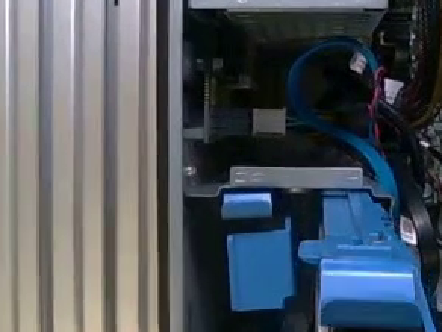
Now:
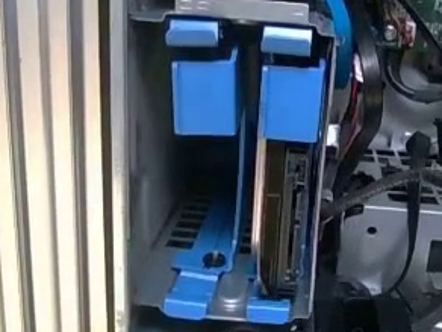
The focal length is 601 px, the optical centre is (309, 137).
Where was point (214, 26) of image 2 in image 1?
[267, 197]
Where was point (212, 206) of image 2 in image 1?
out of view
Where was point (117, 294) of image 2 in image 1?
out of view
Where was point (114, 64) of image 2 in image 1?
[172, 242]
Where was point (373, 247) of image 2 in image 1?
out of view
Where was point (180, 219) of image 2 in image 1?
out of view
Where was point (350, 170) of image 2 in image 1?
out of view
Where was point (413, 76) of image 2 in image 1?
out of view
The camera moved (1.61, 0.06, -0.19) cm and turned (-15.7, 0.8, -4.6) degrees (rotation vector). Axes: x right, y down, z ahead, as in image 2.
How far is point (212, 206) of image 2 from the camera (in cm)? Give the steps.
Same point in image 1: out of view, so can't triangulate
Estimated depth ≈ 31.6 cm
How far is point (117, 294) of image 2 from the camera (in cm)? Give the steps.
Same point in image 1: out of view, so can't triangulate
Estimated depth ≈ 21.5 cm
